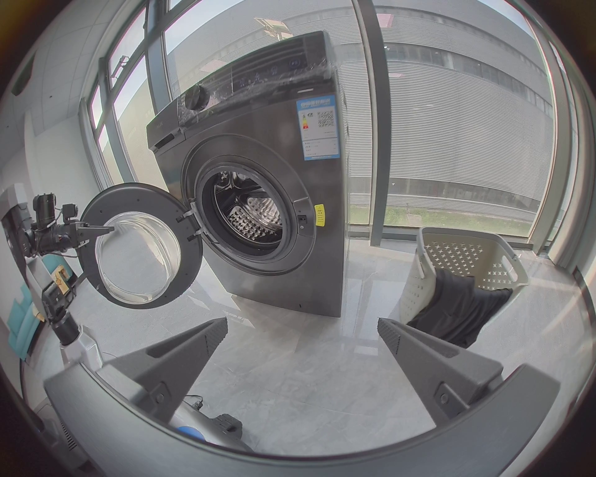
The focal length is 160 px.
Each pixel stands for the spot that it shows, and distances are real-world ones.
Operator: How much distance lies between the spot at pixel (308, 165) and the spot at pixel (234, 238), point to point?
Robot: 41.2 centimeters
Operator: Which one is farther, camera-wise: the spot at pixel (300, 349) or the spot at pixel (429, 144)?
Robot: The spot at pixel (429, 144)
Operator: Please tell me whether the spot at pixel (276, 358) or the spot at pixel (418, 244) is farther from the camera.
Robot: The spot at pixel (276, 358)
Operator: Quick sanity check: the spot at pixel (308, 165) more than 20 centimeters out from the camera? Answer yes or no.
Robot: Yes
Operator: What depth would a depth sensor at the camera report for the spot at pixel (331, 261)?
Robot: 43.3 centimeters
Operator: Camera-to-spot at pixel (234, 238) range?
Robot: 58.4 centimeters
Operator: Any idea how far the spot at pixel (429, 144) is from the spot at pixel (331, 261)?
Robot: 85.8 centimeters
